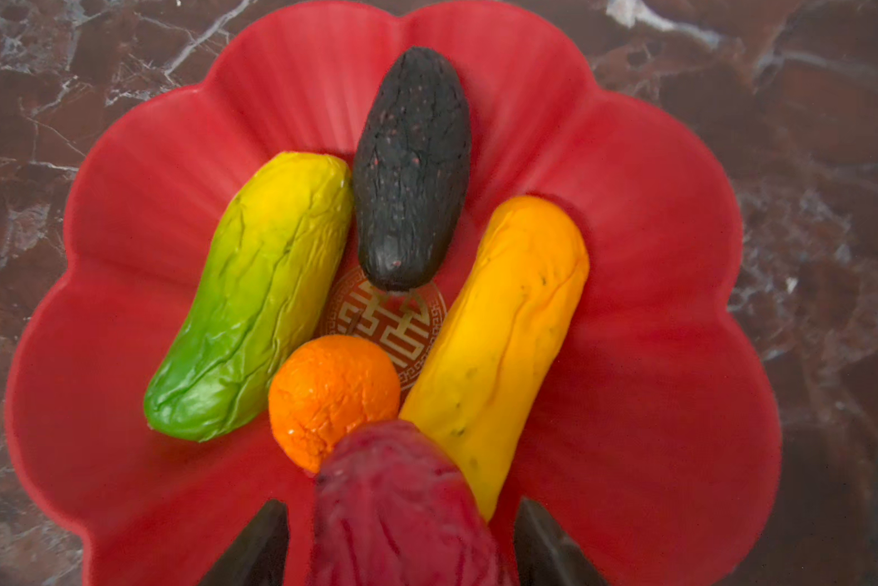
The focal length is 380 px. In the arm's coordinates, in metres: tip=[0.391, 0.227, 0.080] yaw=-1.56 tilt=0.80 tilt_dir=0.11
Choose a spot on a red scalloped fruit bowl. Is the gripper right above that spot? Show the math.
Red scalloped fruit bowl: pixel (650, 455)
Going straight down, the gripper lands at: (392, 516)
Gap right in the image ≈ 0.082 m
Gap up in the image ≈ 0.012 m
Image right, in the arm's axes = (cos(yaw), sin(yaw)) = (cos(-1.56), sin(-1.56)) = (0.011, -1.000)
Image up, in the arm's axes = (-sin(yaw), cos(yaw)) = (1.000, 0.011)
Move = gap right × image right + gap up × image up = 0.082 × (0.011, -1.000) + 0.012 × (1.000, 0.011) = (0.013, -0.082) m
Goal = tip + move = (0.391, 0.227) + (0.013, -0.082) = (0.404, 0.145) m
Distance to move = √(0.013² + (-0.082)²) = 0.083 m
Lined up (within 0.02 m)? 0.083 ≥ 0.02, so no
